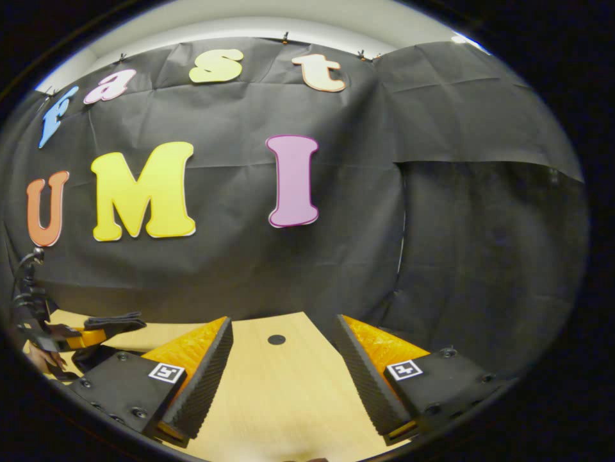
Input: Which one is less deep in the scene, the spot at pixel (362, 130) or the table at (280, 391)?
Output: the table at (280, 391)
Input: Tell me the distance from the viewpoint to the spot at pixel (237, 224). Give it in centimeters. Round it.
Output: 60 cm
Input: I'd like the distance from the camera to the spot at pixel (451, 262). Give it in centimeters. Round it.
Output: 61 cm
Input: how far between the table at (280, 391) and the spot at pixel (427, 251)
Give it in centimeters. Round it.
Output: 71 cm
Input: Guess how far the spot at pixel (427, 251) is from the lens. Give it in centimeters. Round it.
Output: 70 cm
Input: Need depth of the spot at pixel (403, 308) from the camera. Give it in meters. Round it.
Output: 0.78 m
